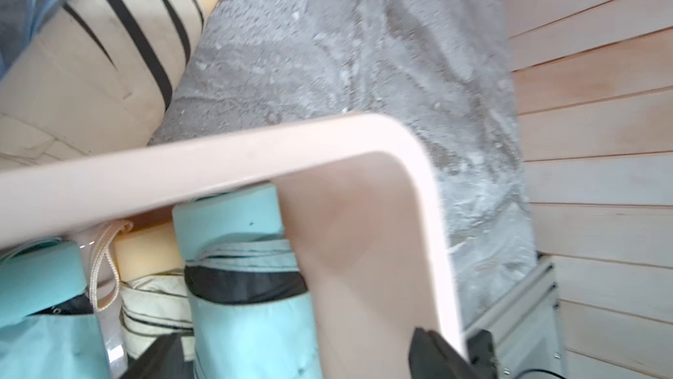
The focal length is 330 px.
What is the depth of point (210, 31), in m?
0.224
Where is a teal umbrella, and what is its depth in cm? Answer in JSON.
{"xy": [250, 366], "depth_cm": 13.4}
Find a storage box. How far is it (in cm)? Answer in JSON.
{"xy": [192, 165], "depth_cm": 7.2}
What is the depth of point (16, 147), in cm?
13.0
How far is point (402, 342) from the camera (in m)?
0.132
